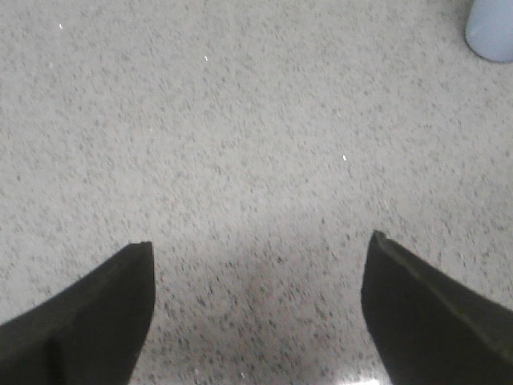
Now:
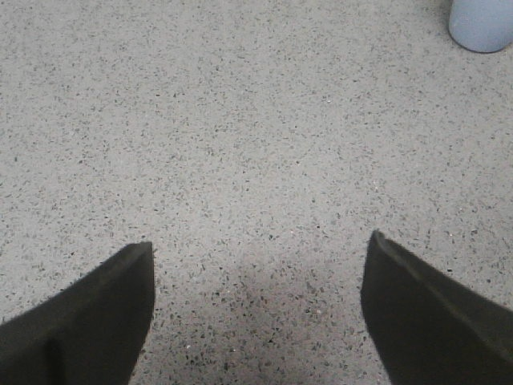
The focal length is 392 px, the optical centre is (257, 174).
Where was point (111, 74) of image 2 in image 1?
[113, 86]
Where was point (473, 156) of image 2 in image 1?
[488, 174]
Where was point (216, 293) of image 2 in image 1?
[225, 321]
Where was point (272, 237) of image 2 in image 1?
[281, 261]
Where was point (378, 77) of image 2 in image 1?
[391, 89]
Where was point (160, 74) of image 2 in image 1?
[165, 87]
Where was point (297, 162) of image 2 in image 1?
[306, 180]
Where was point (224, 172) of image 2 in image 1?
[230, 191]
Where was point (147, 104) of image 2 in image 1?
[152, 118]
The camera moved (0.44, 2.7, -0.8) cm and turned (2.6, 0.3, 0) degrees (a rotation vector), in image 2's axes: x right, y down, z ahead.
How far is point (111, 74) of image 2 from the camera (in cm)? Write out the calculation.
Match in image 1: (113, 86)
Lens distortion: small
Without the rotation = (113, 86) rotated by (-2.6, -0.3, 0) degrees = (112, 104)
Shift in y = 104 − 74 = 30 px
Pixels from centre = 104 − 174 = -70 px
Depth = (focal length × move down − pixels from centre × move ahead) ÷ shift = (392 × 2.7 − (-70) × (-0.8)) ÷ 30 = (1058.4 − 56) ÷ 30 = 1002.4 ÷ 30 = 33.4 cm
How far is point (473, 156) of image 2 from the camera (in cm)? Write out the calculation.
Match in image 1: (488, 174)
Lens distortion: small
Without the rotation = (488, 174) rotated by (-2.6, -0.3, 0) degrees = (485, 192)
Shift in y = 192 − 156 = 36 px
Pixels from centre = 192 − 174 = 18 px
Depth = (focal length × move down − pixels from centre × move ahead) ÷ shift = (392 × 2.7 − 18 × (-0.8)) ÷ 36 = (1058.4 − (-14.4)) ÷ 36 = 1072.8 ÷ 36 = 29.8 cm
